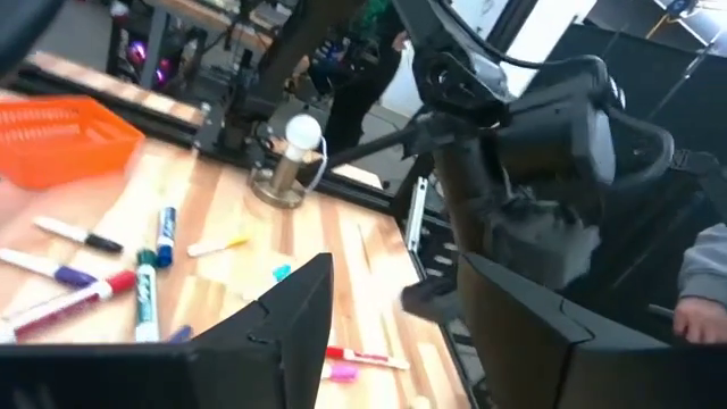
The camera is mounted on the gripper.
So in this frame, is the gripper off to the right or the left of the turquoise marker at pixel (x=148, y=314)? right
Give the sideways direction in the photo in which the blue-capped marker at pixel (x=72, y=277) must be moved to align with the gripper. right
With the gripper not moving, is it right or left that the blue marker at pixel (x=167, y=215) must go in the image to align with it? right
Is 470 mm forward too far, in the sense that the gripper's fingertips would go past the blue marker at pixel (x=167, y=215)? Yes.
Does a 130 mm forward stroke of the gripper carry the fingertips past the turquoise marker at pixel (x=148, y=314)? No.
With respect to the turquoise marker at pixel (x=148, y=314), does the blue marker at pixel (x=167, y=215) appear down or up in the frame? up
